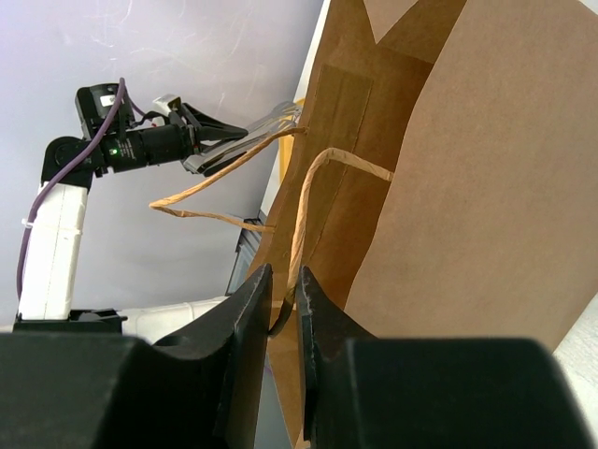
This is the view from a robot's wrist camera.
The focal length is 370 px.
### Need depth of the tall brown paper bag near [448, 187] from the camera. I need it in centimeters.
I'd say 16.2cm.

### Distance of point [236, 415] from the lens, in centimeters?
Estimated at 6.7cm.

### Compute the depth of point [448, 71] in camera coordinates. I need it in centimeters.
13.8cm from the camera.

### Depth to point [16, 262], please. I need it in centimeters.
Looks like 70.2cm.

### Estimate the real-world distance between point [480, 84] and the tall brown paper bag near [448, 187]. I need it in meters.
Just about 0.043m.

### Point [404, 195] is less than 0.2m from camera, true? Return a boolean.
true

